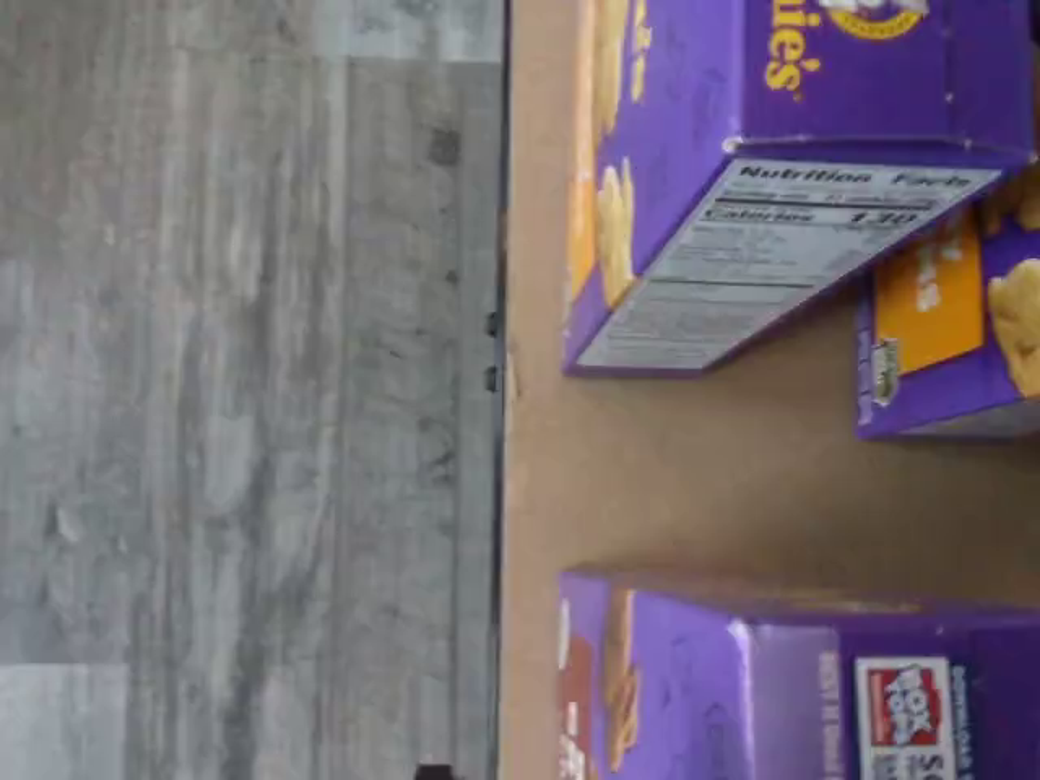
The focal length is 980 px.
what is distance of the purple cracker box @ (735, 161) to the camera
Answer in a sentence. The purple cracker box @ (735, 161) has a depth from the camera of 0.145 m.
